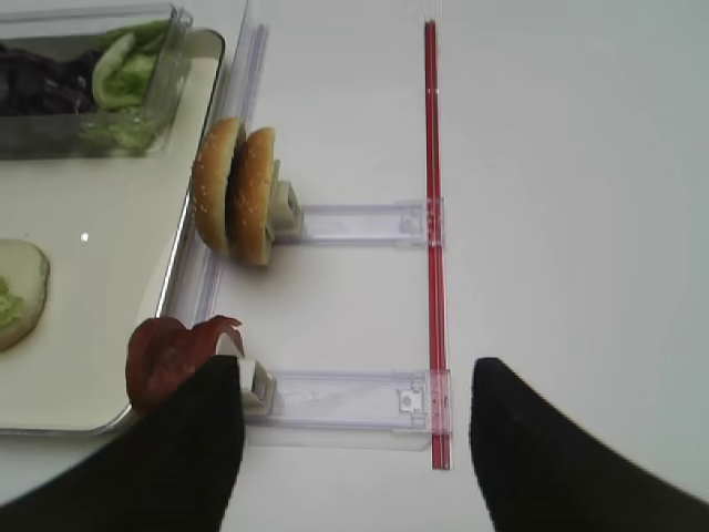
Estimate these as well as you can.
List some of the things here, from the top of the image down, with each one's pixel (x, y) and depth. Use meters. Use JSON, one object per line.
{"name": "clear plastic container", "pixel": [59, 36], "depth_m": 0.512}
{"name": "green lettuce", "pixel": [121, 78], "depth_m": 0.469}
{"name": "white tray", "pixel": [108, 228], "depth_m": 0.428}
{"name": "bread slice with lettuce", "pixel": [24, 268], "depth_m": 0.398}
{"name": "green lettuce", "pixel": [10, 304], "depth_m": 0.377}
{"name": "red meat slice", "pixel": [163, 354], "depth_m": 0.307}
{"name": "clear plastic rail", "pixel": [309, 408], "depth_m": 0.341}
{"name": "red stick", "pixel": [441, 449], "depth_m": 0.322}

